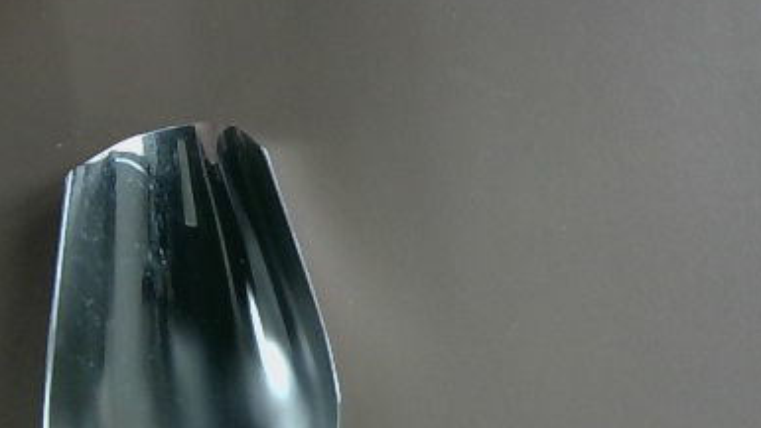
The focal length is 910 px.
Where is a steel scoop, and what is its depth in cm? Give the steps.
Location: (190, 387)
Opposite edges: (46, 379), (336, 379)
Apparent span = 336 - 46 = 290 px
Physical span ≈ 9.7 cm
Depth = focal length · physical span / apparent span = 910 · 9.7 / 290 = 30.4 cm
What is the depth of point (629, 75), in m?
0.328
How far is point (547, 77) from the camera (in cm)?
32.8
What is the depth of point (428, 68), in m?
0.329
